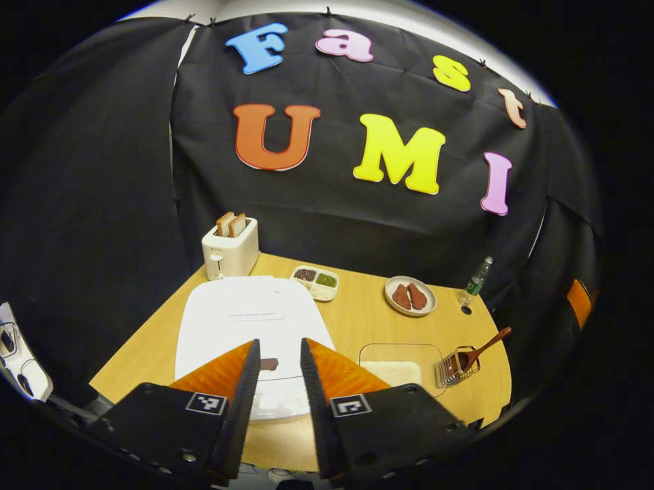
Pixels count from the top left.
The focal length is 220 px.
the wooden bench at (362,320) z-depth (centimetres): 53.8
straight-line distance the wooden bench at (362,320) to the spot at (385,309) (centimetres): 9.2
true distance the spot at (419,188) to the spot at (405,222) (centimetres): 15.6
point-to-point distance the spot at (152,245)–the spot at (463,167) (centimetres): 127.5
